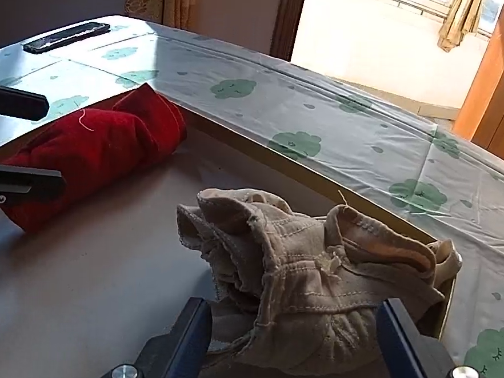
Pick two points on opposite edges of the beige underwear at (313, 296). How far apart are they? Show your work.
True size: about 7.0 cm
Edge pixels: (307, 375), (320, 216)
Size in pixels = sqrt((320 - 307)^2 + (375 - 216)^2) = 160 px
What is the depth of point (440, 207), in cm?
27.9
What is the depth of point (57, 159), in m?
0.167
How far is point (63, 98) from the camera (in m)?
0.296
